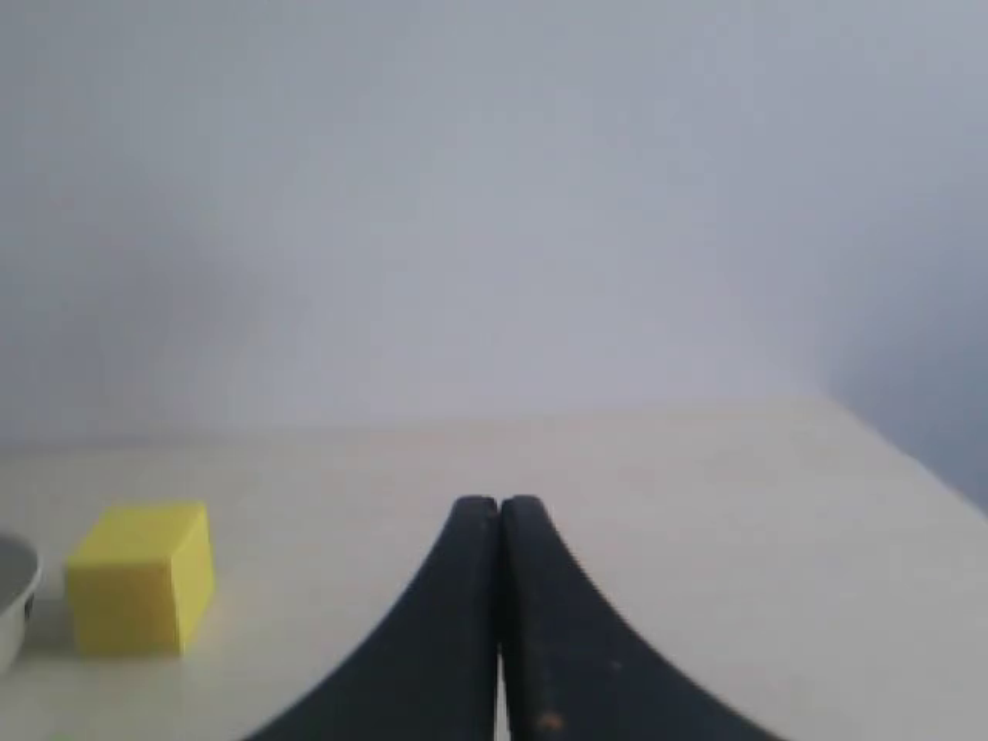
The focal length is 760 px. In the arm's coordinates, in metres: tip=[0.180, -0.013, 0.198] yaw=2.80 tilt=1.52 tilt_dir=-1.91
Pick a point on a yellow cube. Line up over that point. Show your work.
Yellow cube: pixel (139, 575)
Spot straight below the gripper: below the image
Gap right in the image ≈ -0.189 m
Gap up in the image ≈ 0.231 m
Image right, in the arm's axes = (cos(yaw), sin(yaw)) = (cos(2.80), sin(2.80)) = (-0.942, 0.335)
Image up, in the arm's axes = (-sin(yaw), cos(yaw)) = (-0.335, -0.942)
Move = gap right * image right + gap up * image up = -0.189 * (-0.942, 0.335) + 0.231 * (-0.335, -0.942) = (0.101, -0.281) m
Target = tip + move = (0.180, -0.013) + (0.101, -0.281) = (0.281, -0.294) m
Length of the move = sqrt(0.101^2 + (-0.281)^2) = 0.299 m
Lined up to begin with (within 0.02 m)? 0.299 >= 0.02, so no
